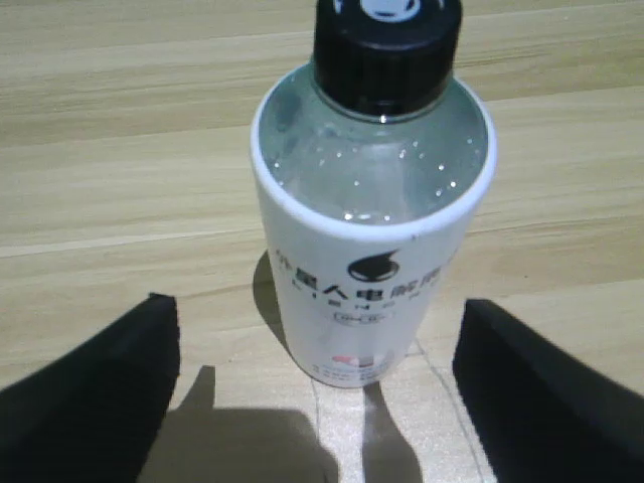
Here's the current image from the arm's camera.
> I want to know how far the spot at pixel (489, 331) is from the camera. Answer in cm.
Roughly 10 cm.
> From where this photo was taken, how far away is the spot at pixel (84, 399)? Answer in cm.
Looks like 8 cm.
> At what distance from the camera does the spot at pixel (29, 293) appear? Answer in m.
Roughly 0.27 m from the viewpoint.
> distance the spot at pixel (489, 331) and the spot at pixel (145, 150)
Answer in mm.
Straight line: 277 mm.
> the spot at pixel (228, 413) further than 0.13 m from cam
yes
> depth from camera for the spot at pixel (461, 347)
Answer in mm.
I'd estimate 121 mm.
